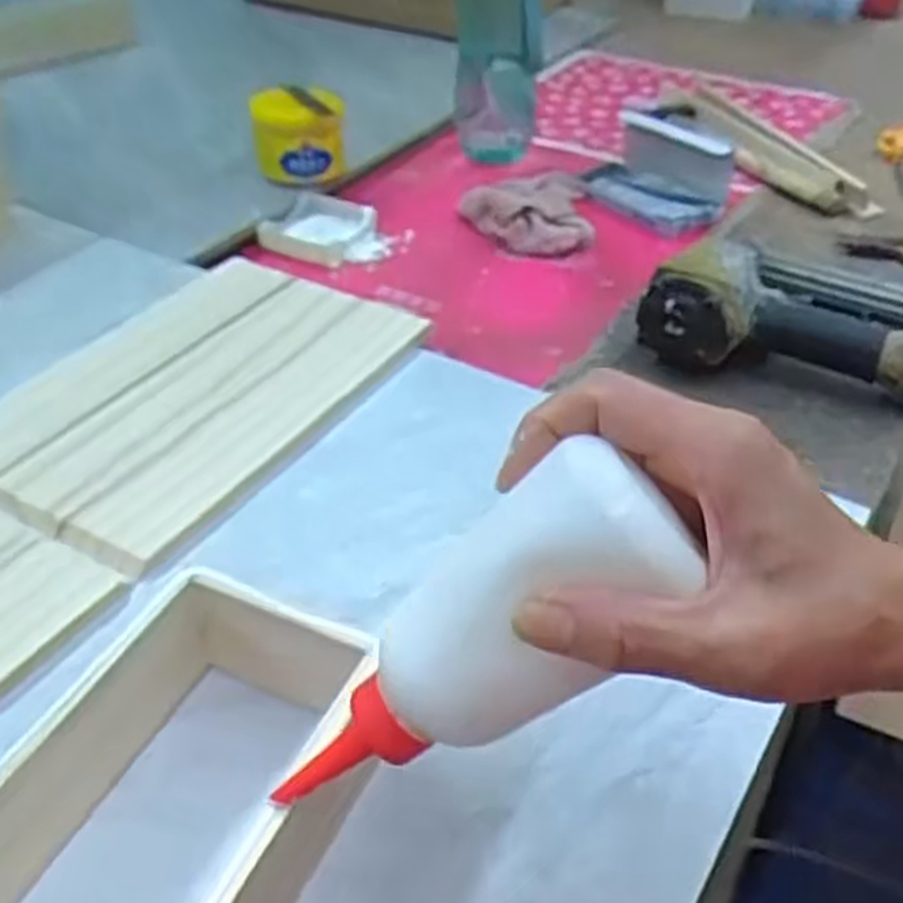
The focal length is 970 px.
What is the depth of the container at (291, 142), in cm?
84.3
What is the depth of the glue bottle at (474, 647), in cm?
29.6
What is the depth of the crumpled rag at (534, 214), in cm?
83.0
